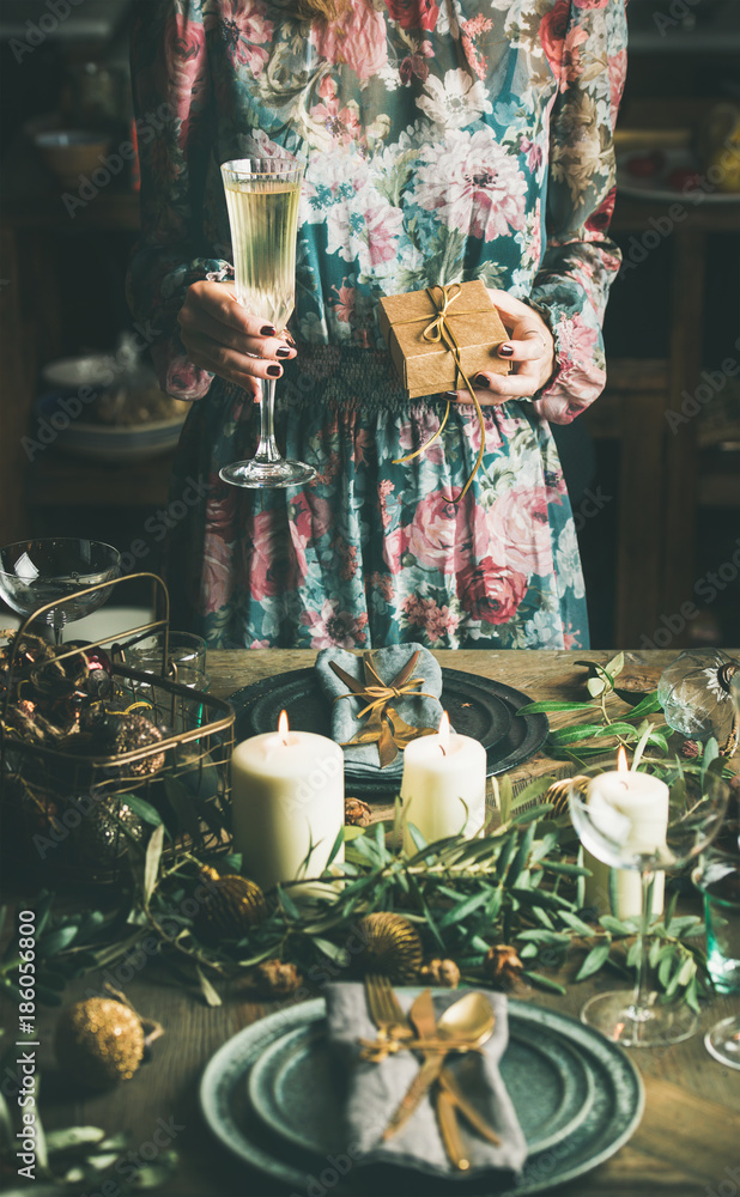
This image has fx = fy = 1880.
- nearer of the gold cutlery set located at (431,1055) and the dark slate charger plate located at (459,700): The gold cutlery set
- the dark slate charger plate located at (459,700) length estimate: 249 millimetres
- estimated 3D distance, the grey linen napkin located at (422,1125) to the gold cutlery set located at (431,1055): 53 millimetres
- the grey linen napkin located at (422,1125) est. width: 121 millimetres
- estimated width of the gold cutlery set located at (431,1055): 74 millimetres
